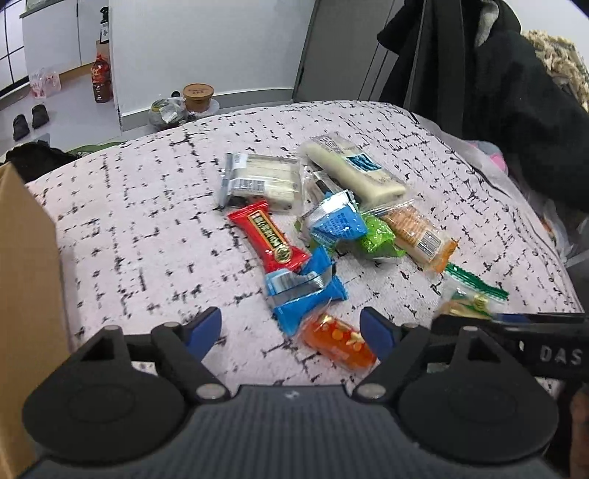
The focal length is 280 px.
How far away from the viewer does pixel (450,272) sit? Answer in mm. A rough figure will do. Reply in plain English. Relative to the camera, pixel (450,272) sits at a depth of 165mm.
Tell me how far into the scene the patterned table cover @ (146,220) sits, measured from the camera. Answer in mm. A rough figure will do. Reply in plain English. From the lens, the patterned table cover @ (146,220) is about 221mm away.
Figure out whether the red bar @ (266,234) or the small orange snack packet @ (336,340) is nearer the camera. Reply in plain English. The nearer to the camera, of the small orange snack packet @ (336,340) and the red bar @ (266,234), is the small orange snack packet.
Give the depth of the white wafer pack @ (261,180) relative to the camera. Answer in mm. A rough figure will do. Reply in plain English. From the viewpoint of this photo, the white wafer pack @ (261,180) is 231mm away.
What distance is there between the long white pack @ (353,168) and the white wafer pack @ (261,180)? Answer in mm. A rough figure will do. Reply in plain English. The distance separating the long white pack @ (353,168) and the white wafer pack @ (261,180) is roughly 82mm.
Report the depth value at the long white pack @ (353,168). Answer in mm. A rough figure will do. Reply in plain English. Measured from the camera, the long white pack @ (353,168) is 234mm away.
